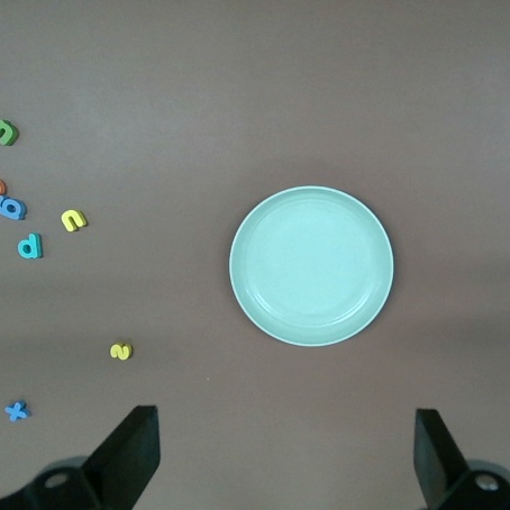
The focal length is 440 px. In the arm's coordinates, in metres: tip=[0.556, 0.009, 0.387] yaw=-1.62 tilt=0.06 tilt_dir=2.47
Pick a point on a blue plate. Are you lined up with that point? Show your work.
Blue plate: pixel (310, 257)
Spot straight below the gripper: (318, 257)
Error right in the picture: about -0.010 m
Error up in the picture: about 0.000 m
Picture right, in the arm's axes = (cos(yaw), sin(yaw)) = (cos(-1.62), sin(-1.62)) = (-0.049, -0.999)
Picture up, in the arm's axes = (-sin(yaw), cos(yaw)) = (0.999, -0.049)
Move = error right * picture right + error up * picture up = -0.010 * (-0.049, -0.999) + 0.000 * (0.999, -0.049) = (0.000, 0.010) m
New position = tip + move = (0.556, 0.009) + (0.000, 0.010) = (0.556, 0.019) m
Length of the move = sqrt(0.000^2 + 0.010^2) = 0.010 m
Lined up (within 0.02 m)? 0.010 < 0.02, so yes
